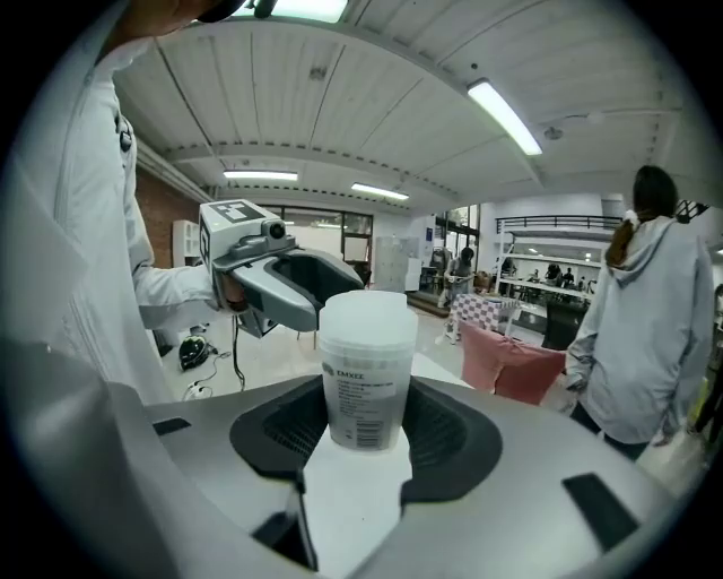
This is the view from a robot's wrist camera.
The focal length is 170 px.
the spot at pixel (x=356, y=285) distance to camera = 0.177 meters
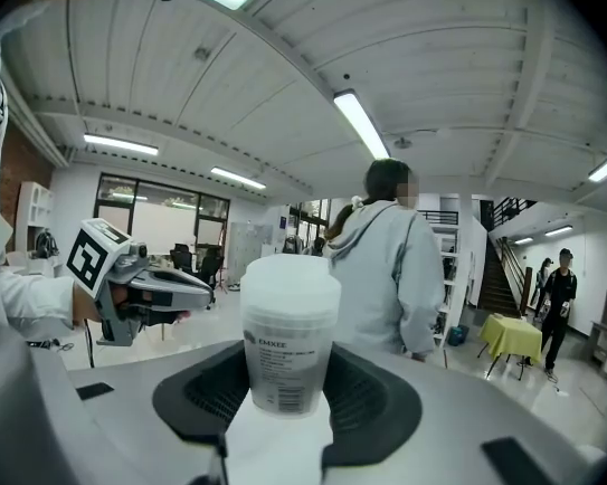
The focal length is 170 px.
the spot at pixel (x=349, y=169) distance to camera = 3.264 meters
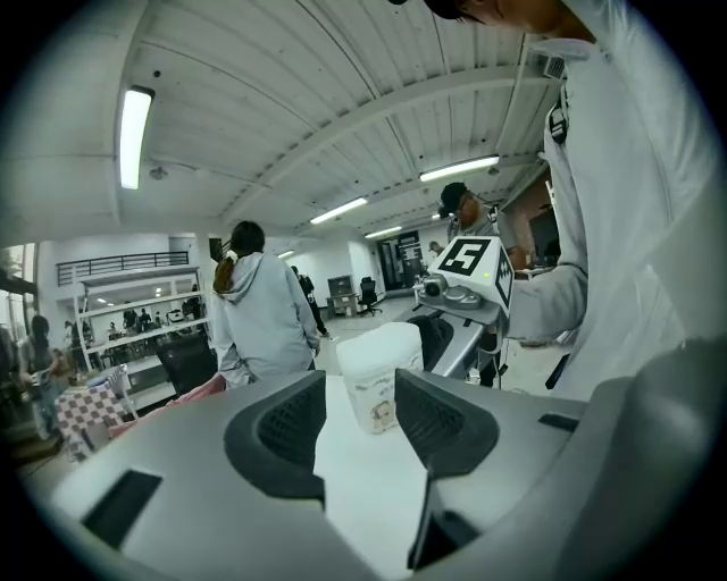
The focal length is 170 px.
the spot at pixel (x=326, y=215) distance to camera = 3.199 meters
